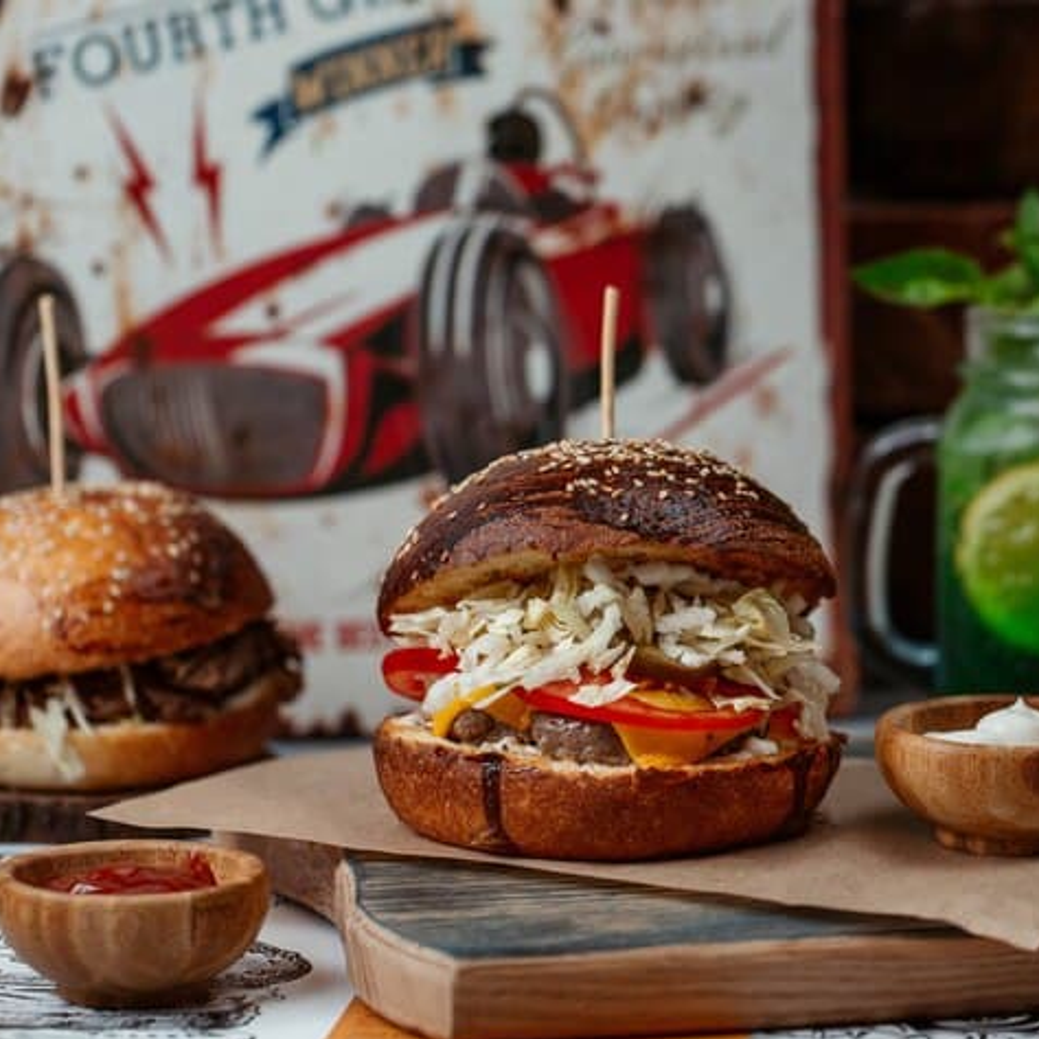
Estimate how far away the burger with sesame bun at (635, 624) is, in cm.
79.9
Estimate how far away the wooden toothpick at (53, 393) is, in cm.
93.0
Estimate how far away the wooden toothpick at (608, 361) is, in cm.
85.3
